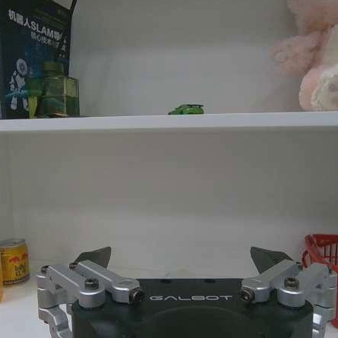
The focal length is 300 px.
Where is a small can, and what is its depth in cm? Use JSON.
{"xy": [14, 260], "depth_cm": 63.1}
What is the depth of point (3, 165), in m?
0.75
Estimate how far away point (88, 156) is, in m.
0.72
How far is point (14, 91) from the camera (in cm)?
55.5
